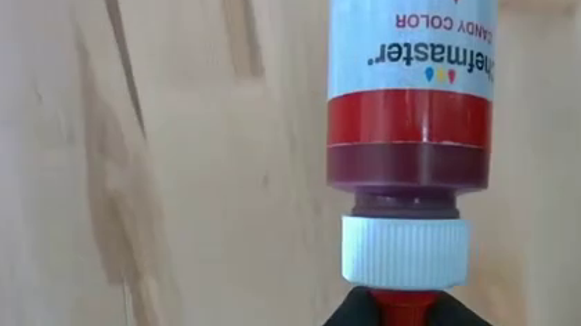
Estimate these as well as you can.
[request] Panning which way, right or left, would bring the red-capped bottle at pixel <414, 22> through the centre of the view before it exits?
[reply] right
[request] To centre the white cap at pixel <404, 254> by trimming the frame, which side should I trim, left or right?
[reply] left
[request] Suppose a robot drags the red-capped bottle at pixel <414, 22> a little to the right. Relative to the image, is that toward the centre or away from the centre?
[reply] away from the centre
